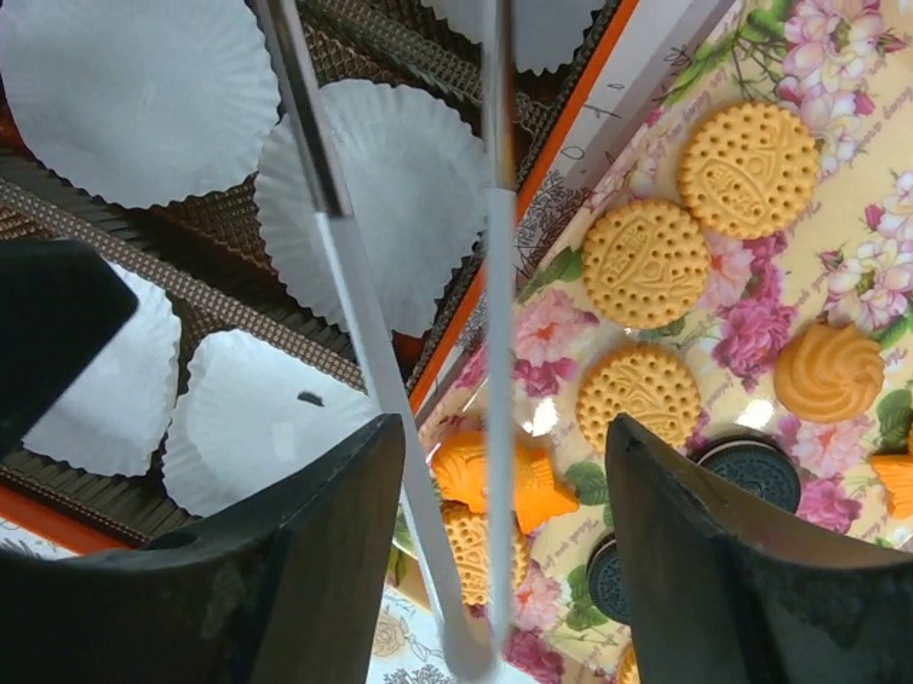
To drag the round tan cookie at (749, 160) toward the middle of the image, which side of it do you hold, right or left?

left

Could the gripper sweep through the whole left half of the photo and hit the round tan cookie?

no

